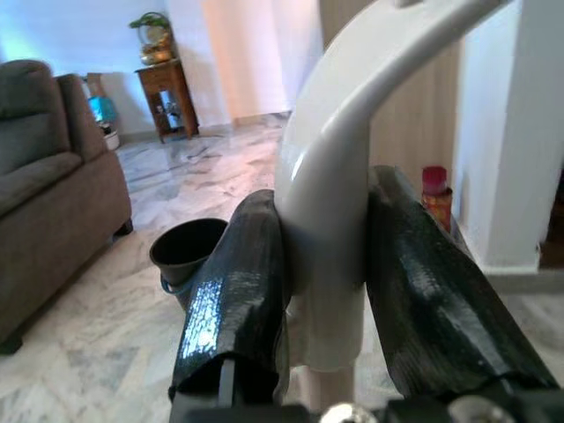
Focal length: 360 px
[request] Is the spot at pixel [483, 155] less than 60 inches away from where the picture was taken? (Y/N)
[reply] Y
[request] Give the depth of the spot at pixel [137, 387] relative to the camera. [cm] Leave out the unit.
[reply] 103.1
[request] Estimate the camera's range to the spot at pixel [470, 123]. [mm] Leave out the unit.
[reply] 1100
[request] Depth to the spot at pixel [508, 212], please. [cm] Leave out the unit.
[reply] 95.1
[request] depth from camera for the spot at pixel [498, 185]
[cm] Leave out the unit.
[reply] 92.9
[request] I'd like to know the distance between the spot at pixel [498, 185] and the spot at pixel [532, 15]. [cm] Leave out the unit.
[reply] 39.1
